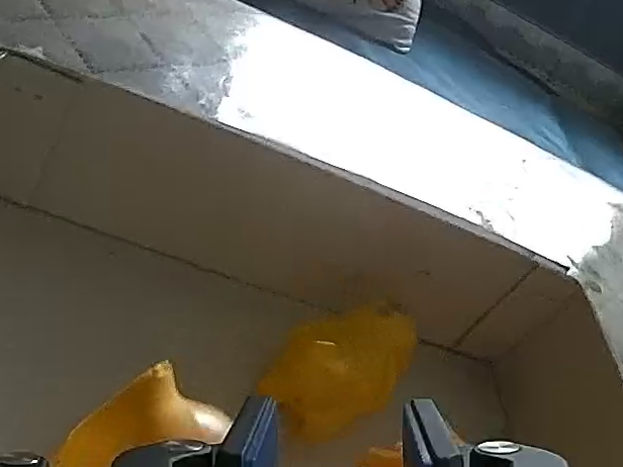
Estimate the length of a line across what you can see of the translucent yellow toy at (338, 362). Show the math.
Actual span ≈ 4.5 cm
Opposite edges: (313, 320), (371, 416)
Span in pixels = √((371 − 313)² + (416 − 320)²) = 112 px
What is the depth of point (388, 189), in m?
0.303
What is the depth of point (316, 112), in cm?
46.7
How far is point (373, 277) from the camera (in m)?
0.323
